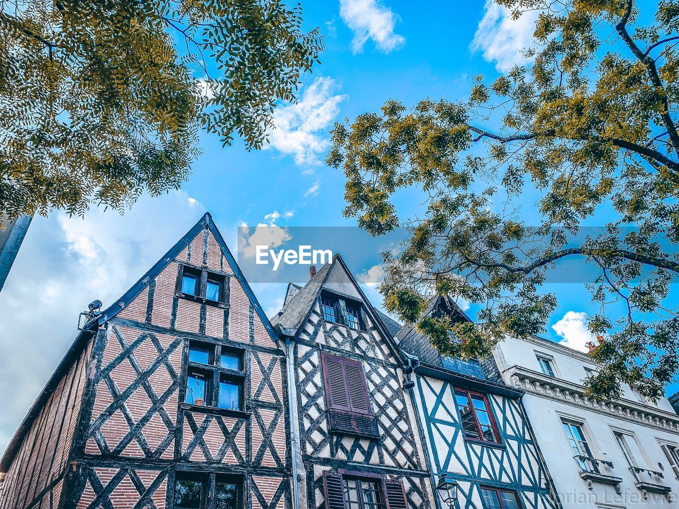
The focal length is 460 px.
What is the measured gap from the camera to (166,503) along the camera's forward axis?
888 cm

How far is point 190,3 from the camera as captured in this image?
775cm

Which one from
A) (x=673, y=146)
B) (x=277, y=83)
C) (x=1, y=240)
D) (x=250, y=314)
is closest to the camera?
(x=277, y=83)

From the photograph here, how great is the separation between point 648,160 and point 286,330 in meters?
9.90

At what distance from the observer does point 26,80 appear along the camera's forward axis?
800 cm

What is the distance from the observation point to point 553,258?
11.7 m

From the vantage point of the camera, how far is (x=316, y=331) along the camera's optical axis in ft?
46.3

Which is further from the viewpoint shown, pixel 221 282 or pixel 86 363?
pixel 221 282

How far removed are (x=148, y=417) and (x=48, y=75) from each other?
22.3 feet

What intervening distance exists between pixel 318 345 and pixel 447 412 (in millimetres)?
4864

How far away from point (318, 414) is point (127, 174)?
24.5ft

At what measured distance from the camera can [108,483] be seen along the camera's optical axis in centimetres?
855

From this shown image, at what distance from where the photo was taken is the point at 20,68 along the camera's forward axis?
786cm

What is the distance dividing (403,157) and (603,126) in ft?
16.5

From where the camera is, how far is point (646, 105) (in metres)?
9.88

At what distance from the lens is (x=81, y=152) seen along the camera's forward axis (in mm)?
8891

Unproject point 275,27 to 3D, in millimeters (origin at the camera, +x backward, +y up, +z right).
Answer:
(-7570, 3708, -1045)

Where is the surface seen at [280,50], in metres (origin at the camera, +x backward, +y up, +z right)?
(-7.79, 3.43, -1.00)

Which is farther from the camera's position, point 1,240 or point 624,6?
point 1,240

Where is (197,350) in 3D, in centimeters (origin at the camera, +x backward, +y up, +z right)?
(-1155, -239, -355)

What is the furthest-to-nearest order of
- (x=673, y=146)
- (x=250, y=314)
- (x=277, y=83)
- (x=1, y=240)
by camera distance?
1. (x=1, y=240)
2. (x=250, y=314)
3. (x=673, y=146)
4. (x=277, y=83)

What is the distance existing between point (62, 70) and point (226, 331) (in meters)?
6.90
